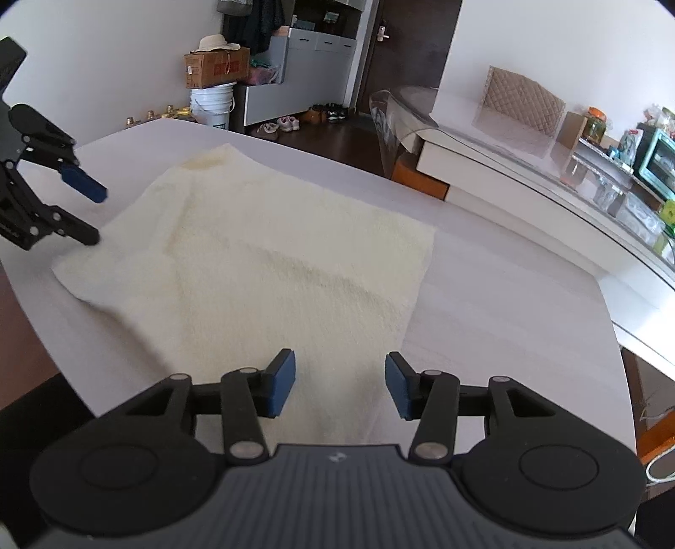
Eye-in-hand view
<question>How far is the surface at (x=279, y=440) located from the surface at (x=109, y=264)?</question>
<answer>approx. 187 mm</answer>
<question>Please tell me whether the surface at (x=109, y=264) or the surface at (x=378, y=418) is farther from the camera.</question>
<answer>the surface at (x=109, y=264)</answer>
<question>Tell me the distance from the viewpoint to the surface at (x=480, y=169).</question>
<answer>approx. 325 mm</answer>
